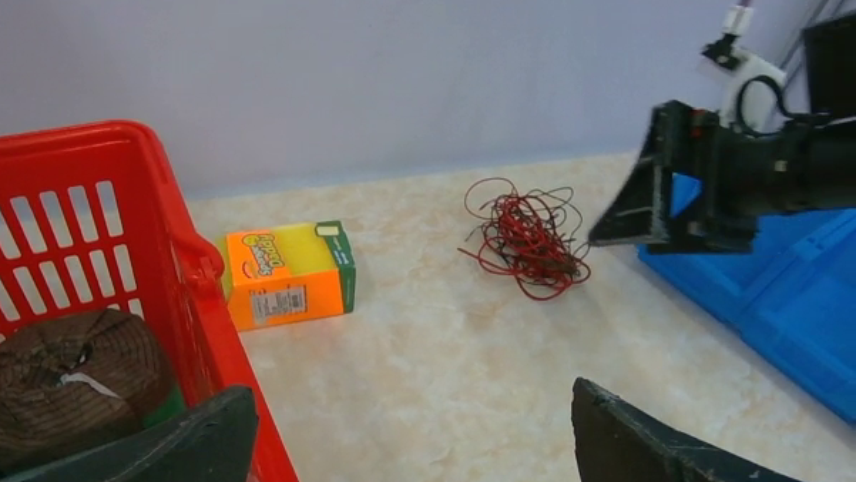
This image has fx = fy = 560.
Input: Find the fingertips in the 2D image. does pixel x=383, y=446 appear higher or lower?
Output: lower
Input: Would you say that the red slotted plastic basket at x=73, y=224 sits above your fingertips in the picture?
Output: yes
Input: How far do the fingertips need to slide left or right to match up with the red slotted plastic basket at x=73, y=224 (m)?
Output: 0.218 metres to the left
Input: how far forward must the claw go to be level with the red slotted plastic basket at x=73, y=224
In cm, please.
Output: 19.4 centimetres
